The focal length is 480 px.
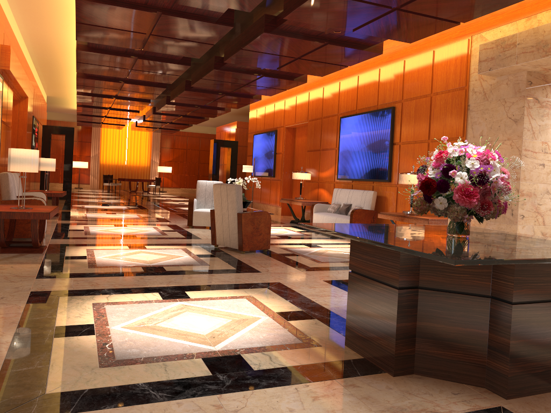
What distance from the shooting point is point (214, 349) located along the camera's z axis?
2904 mm

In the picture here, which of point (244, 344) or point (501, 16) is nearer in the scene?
point (244, 344)

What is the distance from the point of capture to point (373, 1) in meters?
5.78

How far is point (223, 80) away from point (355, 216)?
14.7 feet

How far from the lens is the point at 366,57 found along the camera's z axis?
328 inches

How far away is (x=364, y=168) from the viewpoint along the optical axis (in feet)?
32.8

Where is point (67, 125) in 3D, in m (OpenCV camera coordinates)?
(-11.72, -3.52, 26.88)

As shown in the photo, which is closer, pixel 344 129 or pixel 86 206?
pixel 344 129

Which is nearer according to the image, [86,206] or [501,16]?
[501,16]

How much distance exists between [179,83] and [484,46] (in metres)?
11.3

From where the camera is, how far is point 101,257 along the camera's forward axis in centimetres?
582

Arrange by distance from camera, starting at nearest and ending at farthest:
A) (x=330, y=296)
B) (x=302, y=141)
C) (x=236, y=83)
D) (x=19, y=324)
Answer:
(x=19, y=324) → (x=330, y=296) → (x=236, y=83) → (x=302, y=141)

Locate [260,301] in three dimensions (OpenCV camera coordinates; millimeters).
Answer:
(-132, 983, 4092)

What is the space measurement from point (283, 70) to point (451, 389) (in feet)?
26.2

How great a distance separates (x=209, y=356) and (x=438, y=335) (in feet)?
4.29

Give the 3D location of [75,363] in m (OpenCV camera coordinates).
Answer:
(-1.09, 0.96, 2.59)

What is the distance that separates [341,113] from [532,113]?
196 inches

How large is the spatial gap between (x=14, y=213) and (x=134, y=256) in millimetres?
1455

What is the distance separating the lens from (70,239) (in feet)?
23.5

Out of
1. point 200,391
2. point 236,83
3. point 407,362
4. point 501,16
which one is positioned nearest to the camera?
point 200,391

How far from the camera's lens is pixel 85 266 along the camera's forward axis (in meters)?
5.19

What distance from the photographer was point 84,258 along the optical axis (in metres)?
5.66

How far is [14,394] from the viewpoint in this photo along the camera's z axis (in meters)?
2.20
